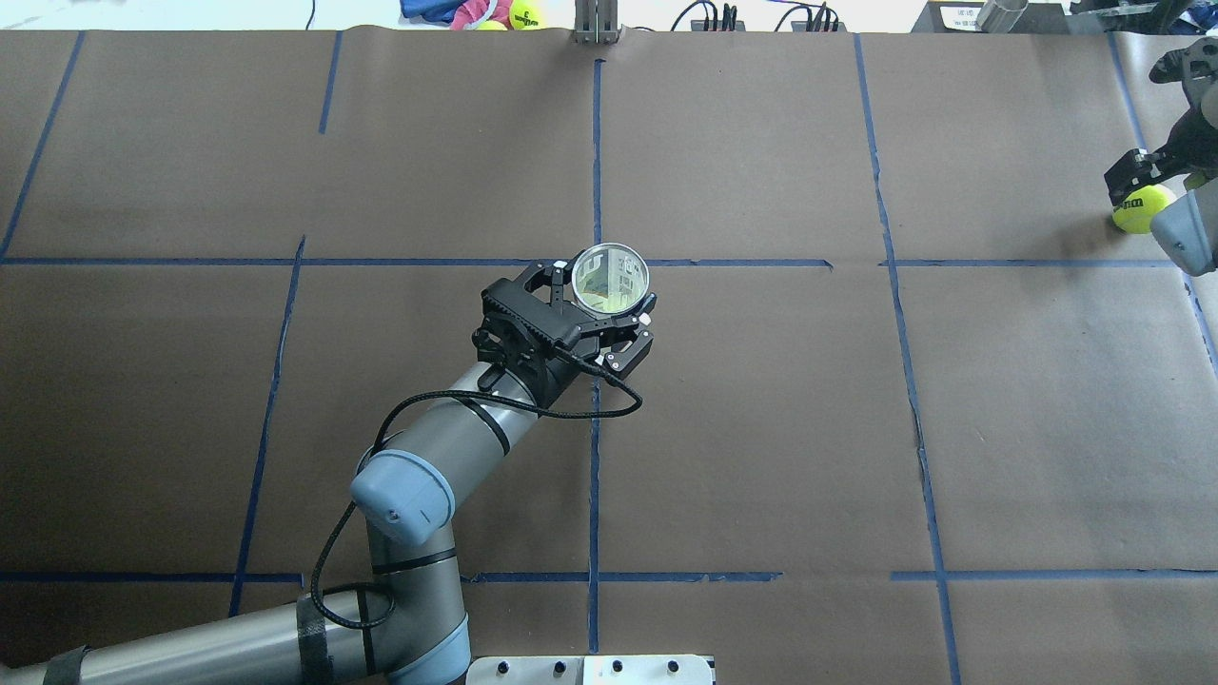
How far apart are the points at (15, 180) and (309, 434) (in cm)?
58.9
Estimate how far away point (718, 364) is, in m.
0.848
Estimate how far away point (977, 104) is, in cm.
98.9
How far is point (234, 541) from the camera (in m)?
0.763
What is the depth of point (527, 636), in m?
0.734
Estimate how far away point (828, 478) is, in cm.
79.8
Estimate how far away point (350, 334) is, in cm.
85.7
